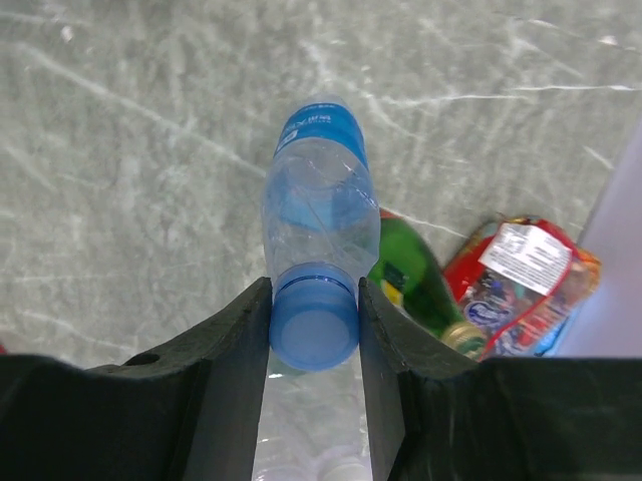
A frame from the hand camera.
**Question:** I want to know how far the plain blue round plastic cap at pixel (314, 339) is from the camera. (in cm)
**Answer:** Close to 13.6 cm.

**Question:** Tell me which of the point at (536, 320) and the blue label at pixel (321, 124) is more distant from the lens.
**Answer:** The point at (536, 320), it's more distant.

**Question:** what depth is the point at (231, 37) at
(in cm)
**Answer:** The depth is 30.4 cm.

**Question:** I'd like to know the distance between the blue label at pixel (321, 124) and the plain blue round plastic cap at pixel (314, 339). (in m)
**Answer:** Somewhere around 0.149 m.

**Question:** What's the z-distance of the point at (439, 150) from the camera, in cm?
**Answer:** The camera is 39.9 cm from the point at (439, 150).

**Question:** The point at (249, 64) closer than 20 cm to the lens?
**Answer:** nope

